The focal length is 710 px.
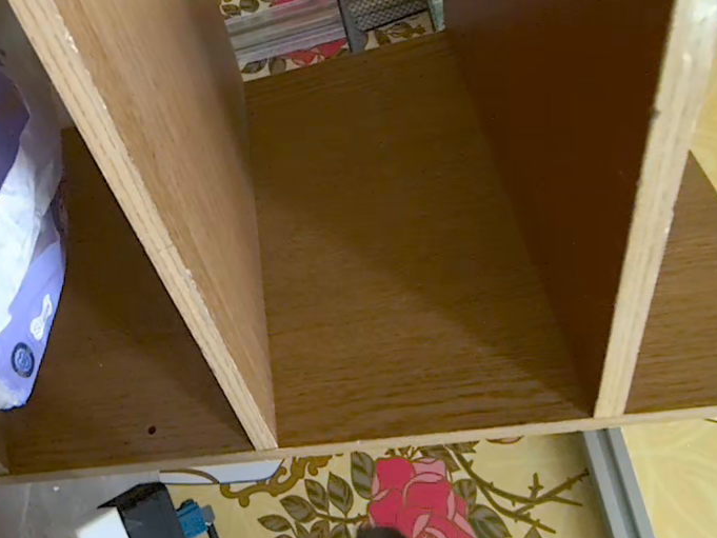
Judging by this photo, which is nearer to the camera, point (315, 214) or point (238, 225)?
point (238, 225)

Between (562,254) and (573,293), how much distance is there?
0.02 m

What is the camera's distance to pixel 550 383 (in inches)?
15.08

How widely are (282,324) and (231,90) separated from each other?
141 millimetres

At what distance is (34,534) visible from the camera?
0.43 metres

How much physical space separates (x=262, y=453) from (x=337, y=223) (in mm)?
136

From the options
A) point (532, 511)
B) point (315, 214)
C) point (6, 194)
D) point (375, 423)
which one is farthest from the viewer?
point (532, 511)

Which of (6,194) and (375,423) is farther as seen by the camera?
(375,423)

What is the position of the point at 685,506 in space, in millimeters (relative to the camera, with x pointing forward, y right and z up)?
(756, 252, -180)

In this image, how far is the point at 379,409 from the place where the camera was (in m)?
0.38

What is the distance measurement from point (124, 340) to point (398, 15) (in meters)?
0.55

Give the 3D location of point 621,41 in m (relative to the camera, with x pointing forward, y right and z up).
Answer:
(0.233, 0.070, 0.063)

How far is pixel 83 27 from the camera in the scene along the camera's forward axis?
172mm

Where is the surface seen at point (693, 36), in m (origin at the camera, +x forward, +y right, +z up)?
(0.203, 0.076, 0.055)

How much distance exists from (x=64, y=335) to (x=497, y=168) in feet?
0.89

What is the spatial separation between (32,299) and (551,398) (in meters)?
0.24

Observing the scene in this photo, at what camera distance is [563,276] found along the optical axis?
14.41 inches

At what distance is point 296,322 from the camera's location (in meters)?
0.41

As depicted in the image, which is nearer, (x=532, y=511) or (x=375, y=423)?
(x=375, y=423)

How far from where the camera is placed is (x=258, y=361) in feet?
1.21

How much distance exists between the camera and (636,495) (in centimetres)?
73.0

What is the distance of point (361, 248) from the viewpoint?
0.43 meters

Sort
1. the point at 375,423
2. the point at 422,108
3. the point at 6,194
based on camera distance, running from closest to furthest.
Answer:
the point at 6,194 < the point at 375,423 < the point at 422,108
